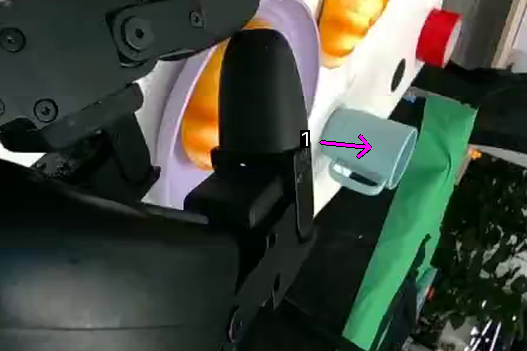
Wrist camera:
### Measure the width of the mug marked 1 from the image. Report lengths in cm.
Something like 11.4 cm.

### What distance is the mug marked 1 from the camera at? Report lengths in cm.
About 52.4 cm.

